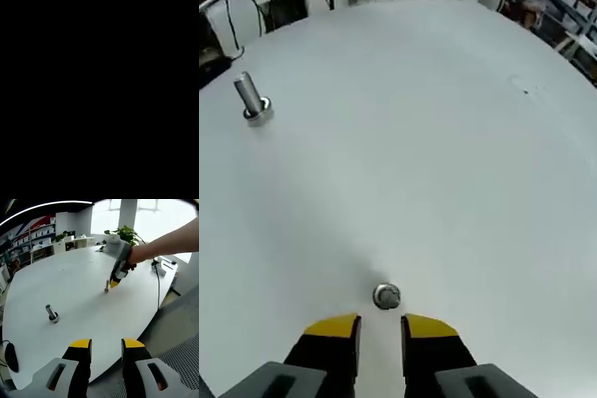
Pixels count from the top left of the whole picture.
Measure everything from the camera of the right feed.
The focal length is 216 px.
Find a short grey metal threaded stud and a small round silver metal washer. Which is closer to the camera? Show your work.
Short grey metal threaded stud: pixel (250, 97), depth ≈ 17.7 cm
Small round silver metal washer: pixel (387, 296), depth ≈ 15.5 cm
Comparison: 15.5 < 17.7
Closer: small round silver metal washer
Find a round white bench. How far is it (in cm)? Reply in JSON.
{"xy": [458, 140], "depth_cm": 20.2}
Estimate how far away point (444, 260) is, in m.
0.166
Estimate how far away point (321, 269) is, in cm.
16.4
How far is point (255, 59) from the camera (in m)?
0.267
